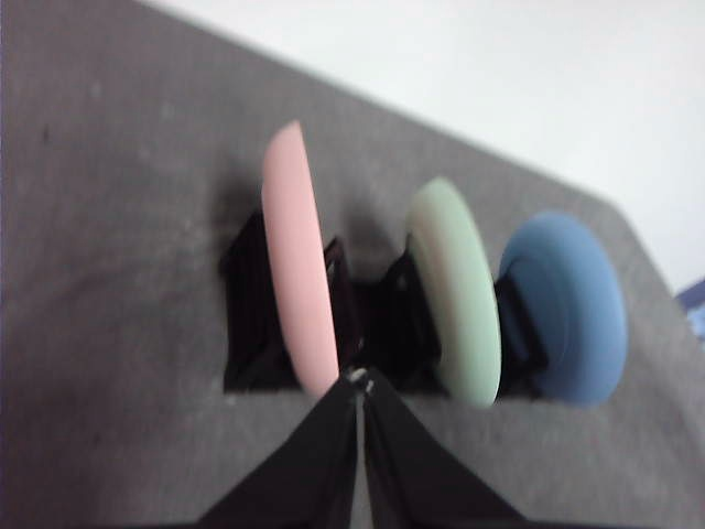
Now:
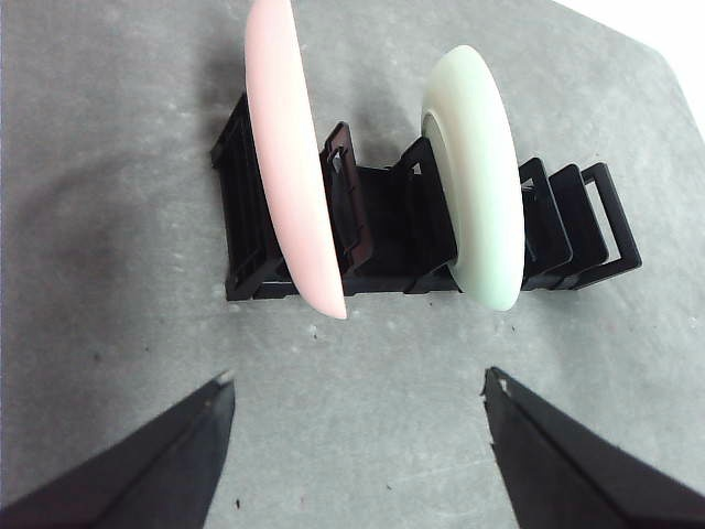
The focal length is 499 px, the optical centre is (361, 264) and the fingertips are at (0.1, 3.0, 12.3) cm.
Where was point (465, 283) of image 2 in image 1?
[448, 381]
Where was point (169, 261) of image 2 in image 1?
[172, 355]
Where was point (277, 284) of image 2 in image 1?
[273, 376]
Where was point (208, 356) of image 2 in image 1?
[202, 444]
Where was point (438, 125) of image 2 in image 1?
[420, 239]
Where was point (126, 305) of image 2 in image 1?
[129, 393]
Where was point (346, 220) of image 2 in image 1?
[339, 321]
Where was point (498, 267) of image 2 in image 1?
[478, 365]
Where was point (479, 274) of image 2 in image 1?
[461, 372]
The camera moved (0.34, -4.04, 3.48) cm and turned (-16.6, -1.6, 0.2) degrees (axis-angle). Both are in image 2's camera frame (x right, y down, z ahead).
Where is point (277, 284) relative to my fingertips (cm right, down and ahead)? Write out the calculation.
Match in image 1: (273, 376)
Lens distortion: small
Corrected for the turn = (273, 376) rotated by (16.6, 1.6, -0.2) degrees = (289, 230)
Disparity in y = 230 - 284 = -54 px
Pixels from centre = 230 - 264 = -34 px
Depth = (focal length * move down - pixels from centre * move ahead) / disparity = (499 * (-4.04) - (-34) * 3.48) / (-54) = (-2015.96 - (-118.32)) / (-54) = -1897.64 / (-54) = 35.1 cm
Right of the camera = (x - centre x) * depth / focal length = (277 - 361) * 35.1 / 499 = -5.9 cm
Down from the camera = (y - centre y) * depth / focal length = (284 - 264) * 35.1 / 499 = 1.4 cm
Offset = (right, down, depth) - fingertips = (-5.9, 1.4, 35.1) - (0.1, 3.0, 12.3) = (-6.0, -1.6, 22.8) cm
If I closed now, would that point be between the fingertips? no
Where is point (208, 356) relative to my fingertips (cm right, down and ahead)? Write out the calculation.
Match in image 1: (202, 444)
Lens distortion: small
Corrected for the turn = (202, 444) rotated by (16.6, 1.6, -0.2) degrees = (226, 292)
Disparity in y = 292 - 356 = -64 px
Pixels from centre = 292 - 264 = 28 px
Depth = (focal length * move down - pixels from centre * move ahead) / disparity = (499 * (-4.04) - 28 * 3.48) / (-64) = (-2015.96 - 97.44) / (-64) = -2113.4 / (-64) = 33.0 cm
Right of the camera = (x - centre x) * depth / focal length = (208 - 361) * 33.0 / 499 = -10.1 cm
Down from the camera = (y - centre y) * depth / focal length = (356 - 264) * 33.0 / 499 = 6.1 cm
Offset = (right, down, depth) - fingertips = (-10.1, 6.1, 33.0) - (0.1, 3.0, 12.3) = (-10.2, 3.1, 20.7) cm
If I closed now, would that point be between the fingertips? no
